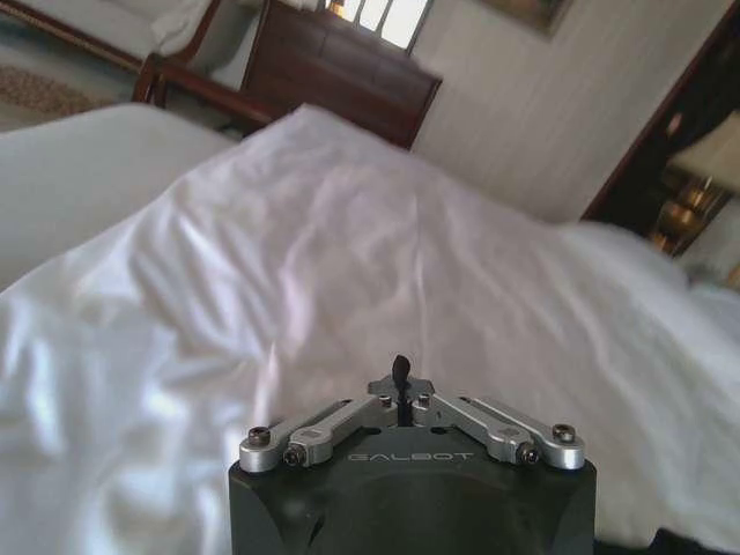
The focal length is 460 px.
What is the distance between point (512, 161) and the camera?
11.469ft

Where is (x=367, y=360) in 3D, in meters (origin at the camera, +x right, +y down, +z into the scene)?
(-0.006, 0.085, 0.511)

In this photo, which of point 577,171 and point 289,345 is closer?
point 289,345

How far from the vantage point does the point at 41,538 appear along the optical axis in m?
0.26

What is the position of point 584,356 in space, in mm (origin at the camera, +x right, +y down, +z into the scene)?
(369, 126, 790)

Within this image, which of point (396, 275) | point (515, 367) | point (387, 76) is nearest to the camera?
point (515, 367)

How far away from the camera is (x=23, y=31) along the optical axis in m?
2.87

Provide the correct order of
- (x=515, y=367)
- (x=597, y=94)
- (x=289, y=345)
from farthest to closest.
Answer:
(x=597, y=94) > (x=515, y=367) > (x=289, y=345)

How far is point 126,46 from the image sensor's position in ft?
8.26

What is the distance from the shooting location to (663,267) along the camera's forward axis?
4.941ft

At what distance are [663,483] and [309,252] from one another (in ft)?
1.85

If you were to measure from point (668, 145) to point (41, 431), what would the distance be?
3.90 metres

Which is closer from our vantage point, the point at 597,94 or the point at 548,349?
the point at 548,349

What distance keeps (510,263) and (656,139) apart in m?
2.96

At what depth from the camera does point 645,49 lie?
310.5cm

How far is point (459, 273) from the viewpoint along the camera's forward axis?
85.8cm

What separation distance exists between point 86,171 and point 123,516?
86.7 centimetres

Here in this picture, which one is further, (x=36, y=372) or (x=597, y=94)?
(x=597, y=94)

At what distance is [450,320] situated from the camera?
0.67 meters

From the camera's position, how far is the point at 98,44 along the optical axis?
8.219ft

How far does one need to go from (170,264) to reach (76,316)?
0.458 ft

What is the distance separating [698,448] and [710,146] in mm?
2026

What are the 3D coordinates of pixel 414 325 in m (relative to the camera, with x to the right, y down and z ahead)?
(0.056, 0.055, 0.609)
